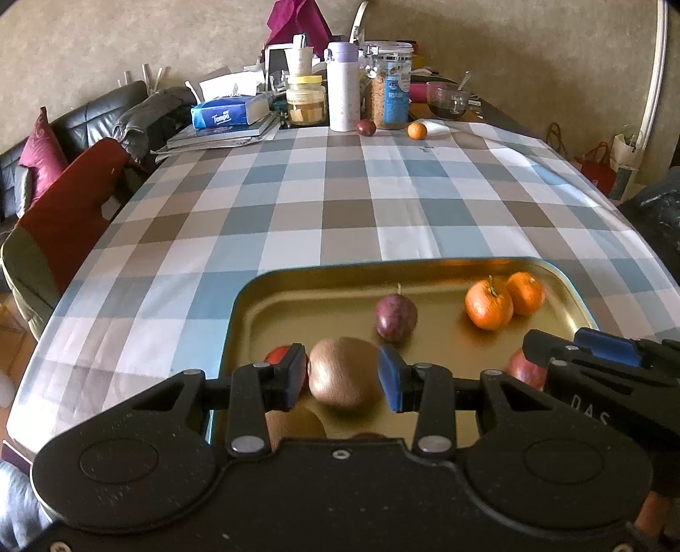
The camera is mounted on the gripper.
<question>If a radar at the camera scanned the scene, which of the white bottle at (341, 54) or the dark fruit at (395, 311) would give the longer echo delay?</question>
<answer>The white bottle</answer>
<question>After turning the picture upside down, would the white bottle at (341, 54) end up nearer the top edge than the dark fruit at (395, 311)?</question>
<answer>No</answer>
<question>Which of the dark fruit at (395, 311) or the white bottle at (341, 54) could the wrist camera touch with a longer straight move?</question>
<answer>The white bottle</answer>
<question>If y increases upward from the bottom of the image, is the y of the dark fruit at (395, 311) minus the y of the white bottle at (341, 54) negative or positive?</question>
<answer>Negative</answer>
